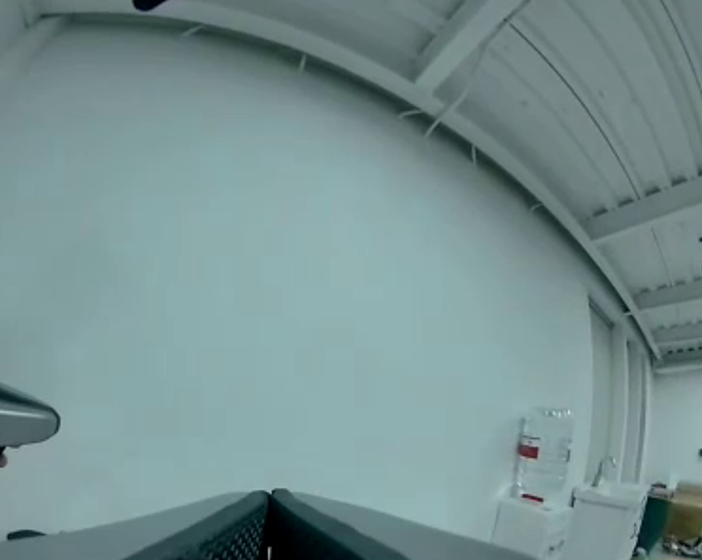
Which one is less deep in the scene, the surface at (6, 372) or the surface at (76, 161)?
It looks like the surface at (6, 372) is nearer.
How much extra distance from the camera does the surface at (306, 110) have compared with the surface at (210, 302)? I need it in cm.
Roughly 48.8 cm.
camera distance: the surface at (261, 432) less than the surface at (397, 498)?
yes
distance camera the surface at (289, 327)
I need it in cm.
88.5 cm from the camera.
Distance between the surface at (289, 327) and the surface at (6, 372) please
I need it in cm.
My estimate is 88.0 cm.
